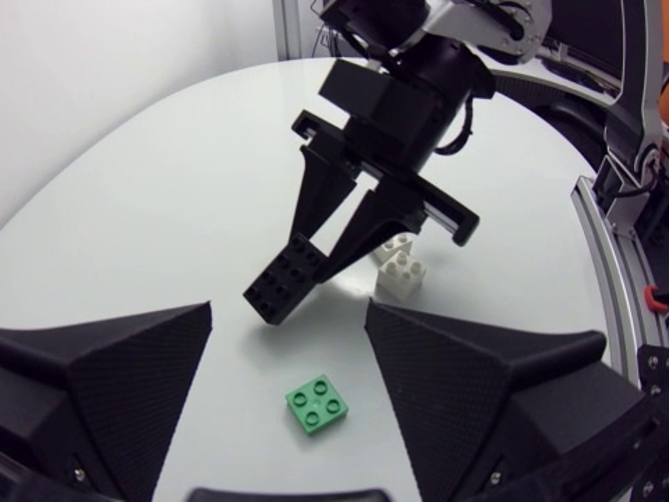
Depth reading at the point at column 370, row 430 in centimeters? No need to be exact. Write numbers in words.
Twenty centimetres

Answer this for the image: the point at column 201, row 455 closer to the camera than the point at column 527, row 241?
Yes

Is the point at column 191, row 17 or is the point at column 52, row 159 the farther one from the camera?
The point at column 191, row 17

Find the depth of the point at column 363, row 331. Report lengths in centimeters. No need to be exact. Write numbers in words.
Twenty-five centimetres

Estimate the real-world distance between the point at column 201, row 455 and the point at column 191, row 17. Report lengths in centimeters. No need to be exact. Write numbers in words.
Ninety-five centimetres

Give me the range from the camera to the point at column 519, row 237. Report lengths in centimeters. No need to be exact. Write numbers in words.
Thirty-two centimetres

